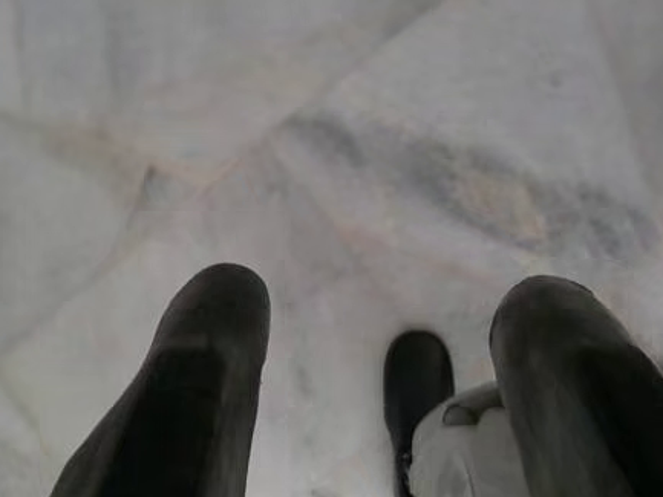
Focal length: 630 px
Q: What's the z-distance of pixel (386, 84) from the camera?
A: 62.2 cm
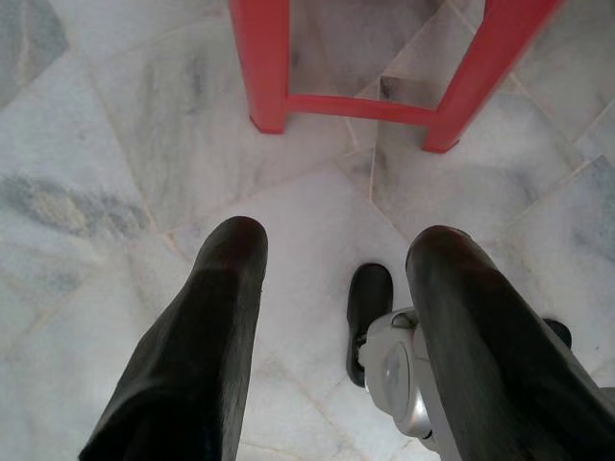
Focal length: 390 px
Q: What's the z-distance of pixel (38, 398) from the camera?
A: 64.1 cm
